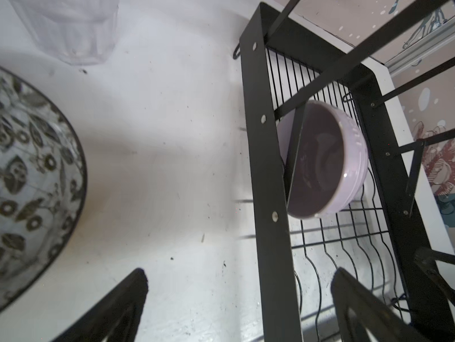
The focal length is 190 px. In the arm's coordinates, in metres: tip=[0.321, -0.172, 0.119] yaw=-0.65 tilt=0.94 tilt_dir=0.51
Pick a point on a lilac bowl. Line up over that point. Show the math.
Lilac bowl: at (350, 165)
Where the gripper would land: (180, 263)
Error right in the image ≈ 0.095 m
Error up in the image ≈ 0.068 m
Image right, in the arm's axes = (cos(yaw), sin(yaw)) = (cos(-0.65), sin(-0.65)) = (0.796, -0.605)
Image up, in the arm's axes = (-sin(yaw), cos(yaw)) = (0.605, 0.796)
Move = error right × image right + error up × image up = 0.095 × (0.796, -0.605) + 0.068 × (0.605, 0.796) = (0.117, -0.003) m
Goal = tip + move = (0.321, -0.172) + (0.117, -0.003) = (0.438, -0.175) m
Distance to move = √(0.117² + (-0.003)²) = 0.117 m
Lined up to begin with (within 0.02 m)? 0.117 ≥ 0.02, so no
